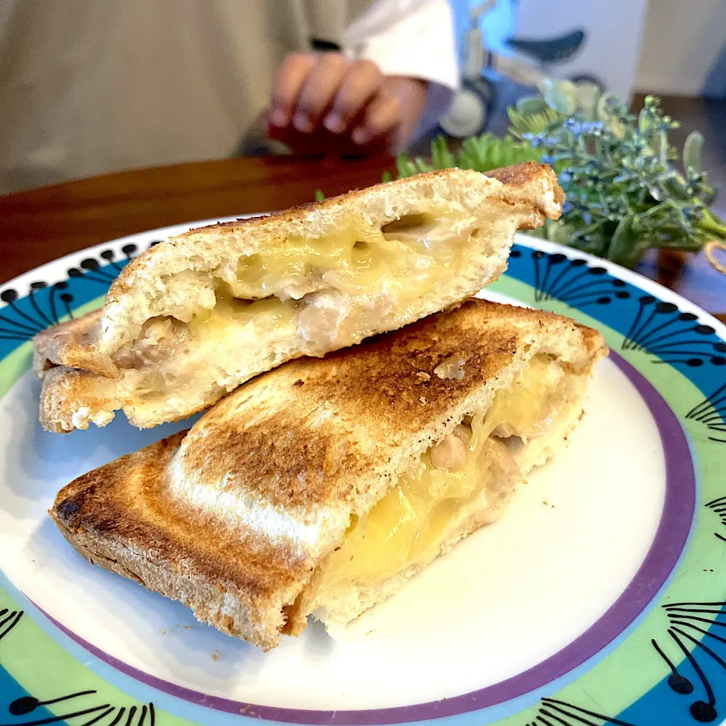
### The toasted sandwich half @ (337, 470) — real length? [inches] Tell me briefly.
Looks like 4.7 in.

### From this vantage point, how far off is the toasted sandwich half @ (337, 470)? [inches] Answer in a sentence.
That's 8.3 in.

